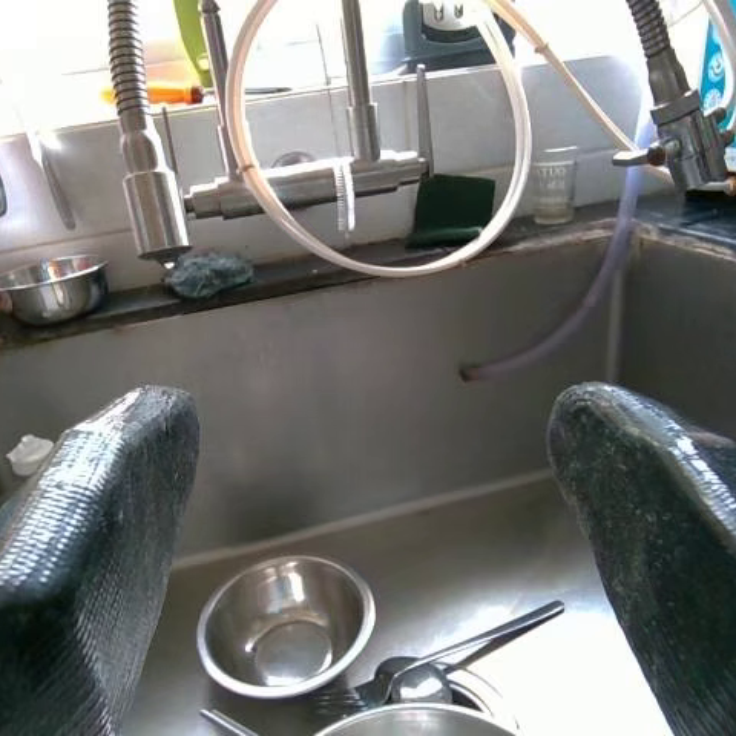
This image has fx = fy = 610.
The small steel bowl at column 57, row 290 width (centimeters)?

6.5cm

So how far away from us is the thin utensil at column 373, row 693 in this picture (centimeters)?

38.9cm

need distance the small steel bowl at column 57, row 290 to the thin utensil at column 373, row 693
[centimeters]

34.5cm

